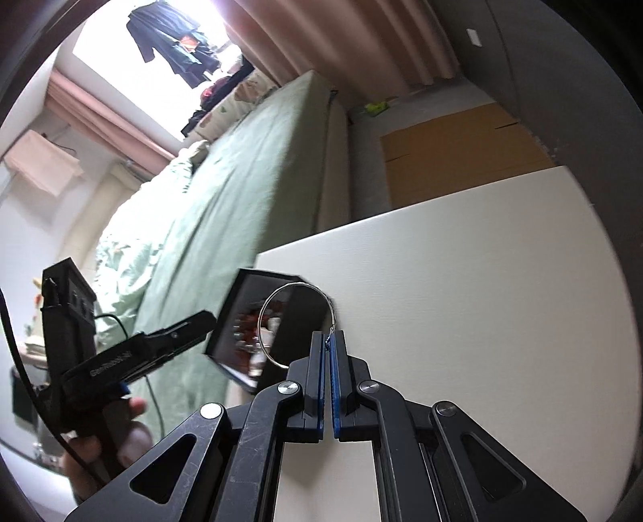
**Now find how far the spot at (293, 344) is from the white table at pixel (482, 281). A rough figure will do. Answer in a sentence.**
I'd say 0.17 metres.

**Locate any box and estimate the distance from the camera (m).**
(241, 317), 0.26 metres

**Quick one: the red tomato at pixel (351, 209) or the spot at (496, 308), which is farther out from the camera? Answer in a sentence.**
I don't see the red tomato anywhere in the frame.

